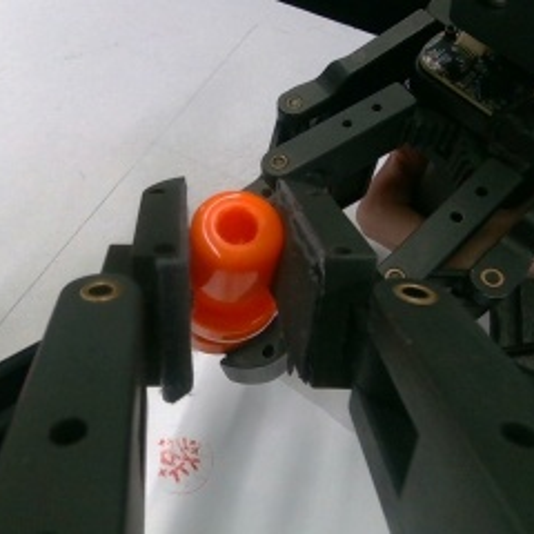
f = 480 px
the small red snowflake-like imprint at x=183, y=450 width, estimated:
1.8cm.
